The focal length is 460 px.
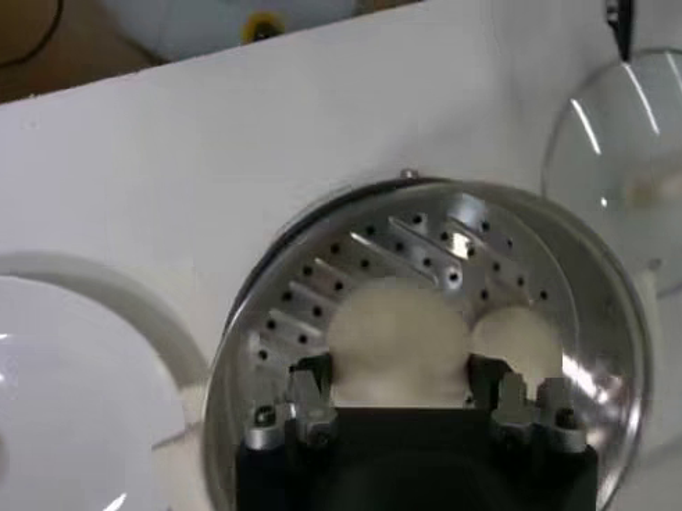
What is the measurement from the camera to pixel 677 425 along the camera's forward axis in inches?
22.46

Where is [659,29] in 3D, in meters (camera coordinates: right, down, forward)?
(0.351, -0.250, 0.472)

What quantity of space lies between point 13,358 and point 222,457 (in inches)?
11.03

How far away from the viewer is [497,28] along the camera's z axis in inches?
17.88

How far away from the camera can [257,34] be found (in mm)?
952

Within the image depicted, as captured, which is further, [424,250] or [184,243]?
[184,243]

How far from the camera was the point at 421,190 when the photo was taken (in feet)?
0.990

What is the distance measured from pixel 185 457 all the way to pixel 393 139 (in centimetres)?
33.2

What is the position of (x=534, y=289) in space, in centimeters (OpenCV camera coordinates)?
(15.3, 2.7, 34.9)

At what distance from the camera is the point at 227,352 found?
0.273 meters

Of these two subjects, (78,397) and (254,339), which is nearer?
(254,339)

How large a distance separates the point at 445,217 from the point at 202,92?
0.844 ft

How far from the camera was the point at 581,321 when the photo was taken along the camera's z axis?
13.72 inches

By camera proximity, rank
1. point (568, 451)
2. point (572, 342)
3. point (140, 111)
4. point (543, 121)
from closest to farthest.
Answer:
point (568, 451), point (572, 342), point (140, 111), point (543, 121)

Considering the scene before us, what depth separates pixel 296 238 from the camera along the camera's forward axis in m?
0.310

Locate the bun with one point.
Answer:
[395, 340]

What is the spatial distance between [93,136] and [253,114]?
0.462ft

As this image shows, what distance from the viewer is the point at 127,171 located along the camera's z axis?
431mm
